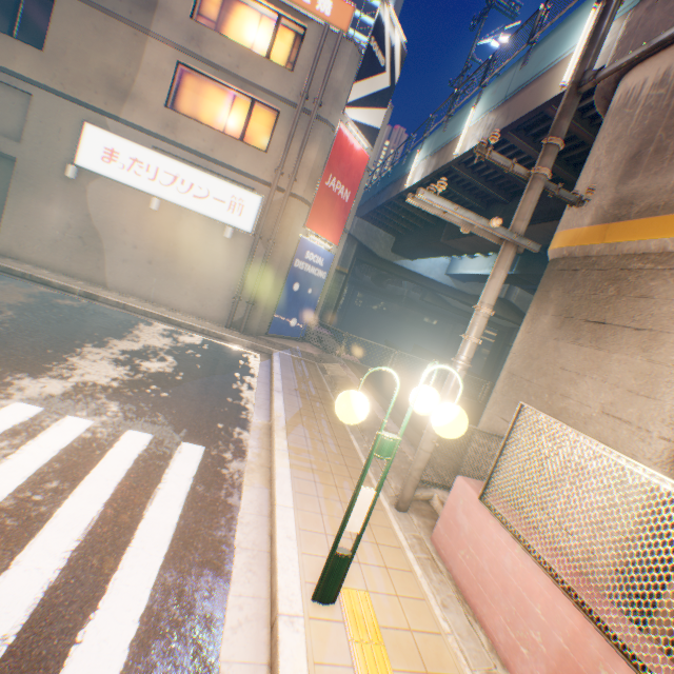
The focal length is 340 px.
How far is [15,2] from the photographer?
36.7 ft

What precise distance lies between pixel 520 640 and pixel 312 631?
1.87 meters

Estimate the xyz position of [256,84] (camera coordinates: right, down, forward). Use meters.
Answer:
(-2.93, -9.16, 12.24)

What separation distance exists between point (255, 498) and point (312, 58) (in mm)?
14750

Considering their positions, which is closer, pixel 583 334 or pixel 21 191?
pixel 583 334

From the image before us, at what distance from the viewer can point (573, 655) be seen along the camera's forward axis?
2.59m

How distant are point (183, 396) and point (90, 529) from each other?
11.6ft

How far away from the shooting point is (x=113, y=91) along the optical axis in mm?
11477

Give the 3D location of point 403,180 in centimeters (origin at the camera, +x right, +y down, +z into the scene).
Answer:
(378, -884, 1905)

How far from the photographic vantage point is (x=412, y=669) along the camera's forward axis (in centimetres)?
276

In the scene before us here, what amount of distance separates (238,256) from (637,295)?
473 inches

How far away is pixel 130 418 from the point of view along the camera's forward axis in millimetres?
5188

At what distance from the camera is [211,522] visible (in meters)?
3.77

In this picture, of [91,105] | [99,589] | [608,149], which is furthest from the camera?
[91,105]

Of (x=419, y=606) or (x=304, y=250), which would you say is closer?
(x=419, y=606)

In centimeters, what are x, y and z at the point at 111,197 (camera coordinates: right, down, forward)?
(-807, -498, 1204)

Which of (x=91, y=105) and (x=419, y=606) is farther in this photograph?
(x=91, y=105)

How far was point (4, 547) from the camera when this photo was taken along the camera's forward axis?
108 inches

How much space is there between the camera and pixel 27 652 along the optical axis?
7.18ft

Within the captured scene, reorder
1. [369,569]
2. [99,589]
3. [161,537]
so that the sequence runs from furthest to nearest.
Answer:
[369,569] → [161,537] → [99,589]

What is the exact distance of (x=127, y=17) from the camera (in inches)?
440

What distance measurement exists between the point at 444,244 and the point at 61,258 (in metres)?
18.6

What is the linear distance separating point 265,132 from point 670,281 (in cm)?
1343
